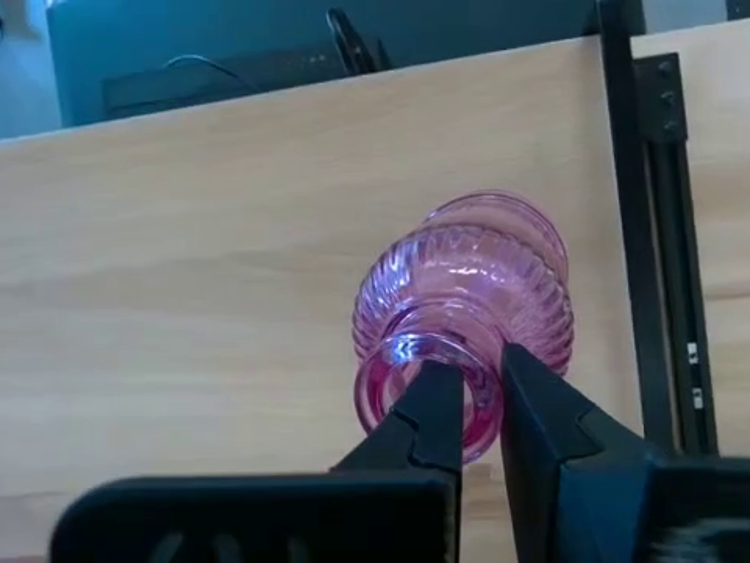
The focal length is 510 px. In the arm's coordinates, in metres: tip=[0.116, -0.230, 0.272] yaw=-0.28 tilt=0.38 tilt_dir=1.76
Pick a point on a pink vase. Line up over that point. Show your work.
Pink vase: pixel (466, 305)
Where the gripper would land: (503, 315)
Gap right in the image ≈ -0.004 m
Gap up in the image ≈ 0.013 m
Image right, in the arm's axes = (cos(yaw), sin(yaw)) = (cos(-0.28), sin(-0.28)) = (0.961, -0.276)
Image up, in the arm's axes = (-sin(yaw), cos(yaw)) = (0.276, 0.961)
Move = gap right * image right + gap up * image up = -0.004 * (0.961, -0.276) + 0.013 * (0.276, 0.961) = (0.000, 0.014) m
Target = tip + move = (0.116, -0.230) + (0.000, 0.014) = (0.116, -0.216) m
Length of the move = sqrt(0.000^2 + 0.014^2) = 0.014 m
Lined up to begin with (within 0.02 m)? 0.014 < 0.02, so yes
